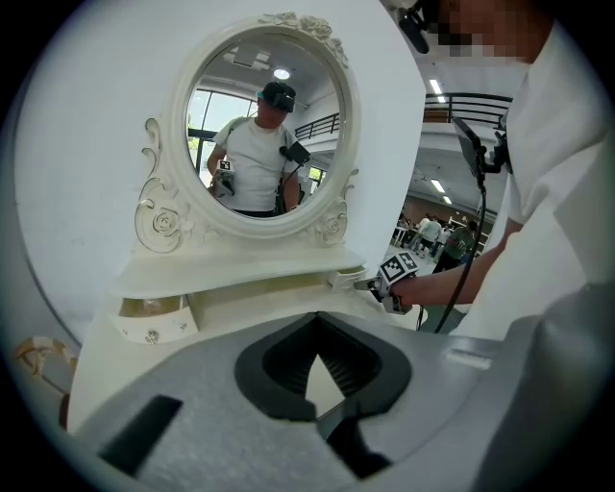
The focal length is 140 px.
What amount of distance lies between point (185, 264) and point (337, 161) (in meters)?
0.55

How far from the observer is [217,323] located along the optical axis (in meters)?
0.27

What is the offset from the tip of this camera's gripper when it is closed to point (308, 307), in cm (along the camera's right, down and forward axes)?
(-1.1, 12.8, 29.2)

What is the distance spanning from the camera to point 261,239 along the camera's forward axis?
1.370 feet

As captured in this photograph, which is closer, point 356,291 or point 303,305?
point 303,305

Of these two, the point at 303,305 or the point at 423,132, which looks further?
the point at 423,132

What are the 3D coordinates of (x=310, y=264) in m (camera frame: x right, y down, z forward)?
(0.003, 0.062, 0.441)

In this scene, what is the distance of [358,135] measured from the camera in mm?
423

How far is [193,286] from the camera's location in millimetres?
240

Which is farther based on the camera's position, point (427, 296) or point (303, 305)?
point (303, 305)

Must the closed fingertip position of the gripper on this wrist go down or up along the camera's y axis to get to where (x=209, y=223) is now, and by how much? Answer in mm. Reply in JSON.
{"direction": "up", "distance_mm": 107}

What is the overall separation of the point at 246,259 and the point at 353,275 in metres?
0.34

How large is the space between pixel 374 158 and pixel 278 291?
2.153 ft

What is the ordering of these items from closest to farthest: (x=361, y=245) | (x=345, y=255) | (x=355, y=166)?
1. (x=355, y=166)
2. (x=345, y=255)
3. (x=361, y=245)

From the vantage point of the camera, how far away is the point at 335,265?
470 millimetres

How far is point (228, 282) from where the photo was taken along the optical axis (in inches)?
11.41

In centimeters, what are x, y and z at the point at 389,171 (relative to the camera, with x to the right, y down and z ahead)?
(41.3, -38.0, 65.1)

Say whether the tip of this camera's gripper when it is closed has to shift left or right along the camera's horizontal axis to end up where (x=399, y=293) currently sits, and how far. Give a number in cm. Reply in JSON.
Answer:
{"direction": "right", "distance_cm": 22.8}

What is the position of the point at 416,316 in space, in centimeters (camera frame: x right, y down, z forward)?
(39.8, 27.0, 43.8)

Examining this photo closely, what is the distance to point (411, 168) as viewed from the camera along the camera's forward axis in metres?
0.80

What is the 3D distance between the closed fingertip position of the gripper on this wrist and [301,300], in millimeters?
334

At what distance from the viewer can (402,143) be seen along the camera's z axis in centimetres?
62.8

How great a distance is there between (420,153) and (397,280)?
4.09 meters

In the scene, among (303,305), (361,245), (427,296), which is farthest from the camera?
(361,245)

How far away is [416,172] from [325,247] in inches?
201.06

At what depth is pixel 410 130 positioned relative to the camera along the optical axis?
2.079ft

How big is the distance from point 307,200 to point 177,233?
1.258 feet
